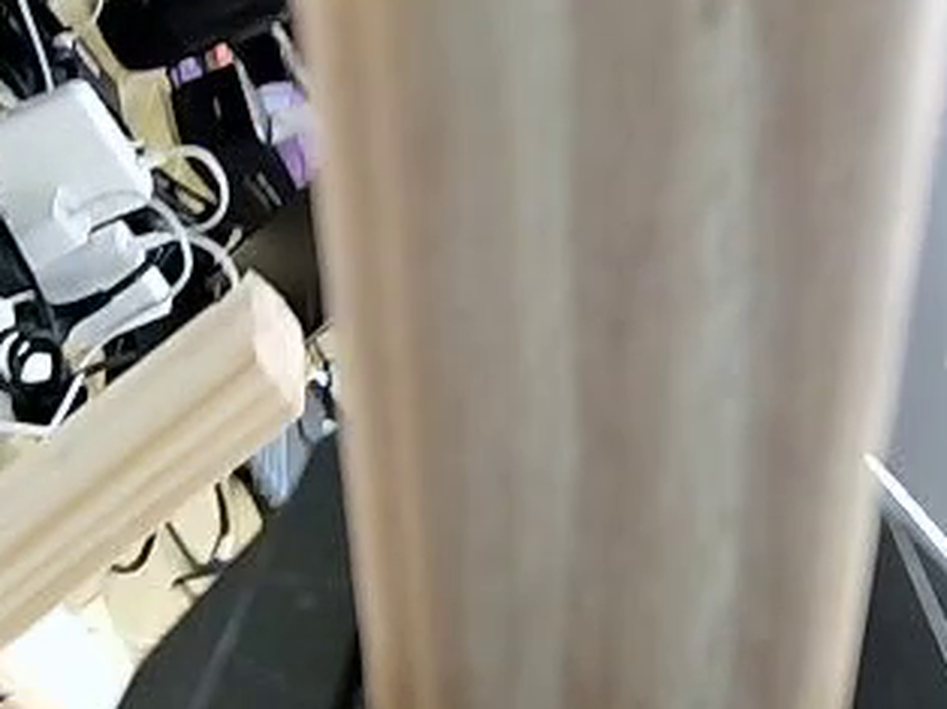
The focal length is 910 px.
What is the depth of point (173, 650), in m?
0.061
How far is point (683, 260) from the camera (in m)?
0.050
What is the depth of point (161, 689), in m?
0.059
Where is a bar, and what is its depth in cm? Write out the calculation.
Position in the image: (625, 384)
Opposite edges: (342, 349), (897, 349)
Span in the image = 897 - 342 = 555 px
Actual span ≈ 3.3 cm
Depth = focal length * actual span / span in the image = 910 * 3.3 / 555 = 5.4 cm
